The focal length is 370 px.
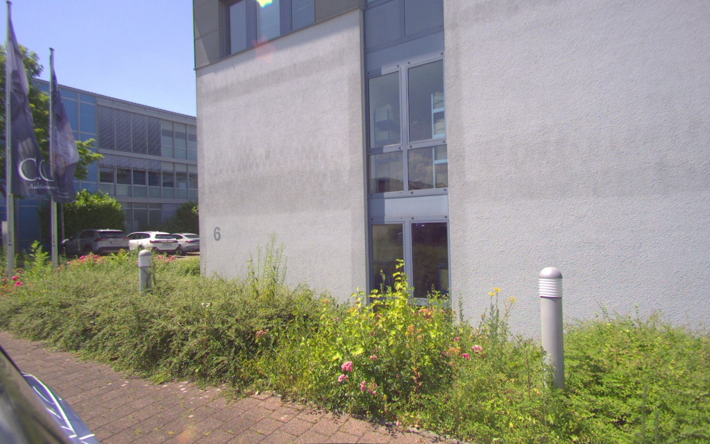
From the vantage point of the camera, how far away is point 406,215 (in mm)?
7800

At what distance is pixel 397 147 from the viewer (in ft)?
25.8

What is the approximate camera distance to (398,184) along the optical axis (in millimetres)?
8383

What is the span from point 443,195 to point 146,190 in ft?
100

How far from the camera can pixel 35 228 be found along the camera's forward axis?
82.4 feet

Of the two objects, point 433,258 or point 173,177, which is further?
point 173,177

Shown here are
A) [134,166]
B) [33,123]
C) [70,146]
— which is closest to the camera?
[33,123]

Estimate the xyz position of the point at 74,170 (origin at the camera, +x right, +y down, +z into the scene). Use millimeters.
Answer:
(-7556, -1347, 10135)

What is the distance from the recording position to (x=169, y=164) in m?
33.3

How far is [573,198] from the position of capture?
6.09 meters

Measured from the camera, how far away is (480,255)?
684 centimetres

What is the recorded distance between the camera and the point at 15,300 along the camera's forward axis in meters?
5.95

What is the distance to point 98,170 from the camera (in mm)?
28350

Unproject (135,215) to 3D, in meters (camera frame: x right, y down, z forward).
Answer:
(-17.67, -0.38, 30.46)

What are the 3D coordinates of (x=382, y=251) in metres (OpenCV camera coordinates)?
(0.78, 0.72, 8.79)

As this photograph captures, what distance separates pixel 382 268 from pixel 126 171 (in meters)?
28.7

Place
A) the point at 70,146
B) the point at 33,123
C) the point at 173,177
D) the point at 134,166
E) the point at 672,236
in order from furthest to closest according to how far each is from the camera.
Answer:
the point at 173,177, the point at 134,166, the point at 70,146, the point at 33,123, the point at 672,236

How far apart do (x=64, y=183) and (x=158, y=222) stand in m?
23.5

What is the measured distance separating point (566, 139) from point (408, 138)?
2908 mm

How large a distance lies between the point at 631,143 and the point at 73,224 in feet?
92.5

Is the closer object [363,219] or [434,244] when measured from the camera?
[363,219]

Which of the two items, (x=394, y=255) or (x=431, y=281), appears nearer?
(x=394, y=255)

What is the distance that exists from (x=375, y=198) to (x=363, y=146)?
1156mm
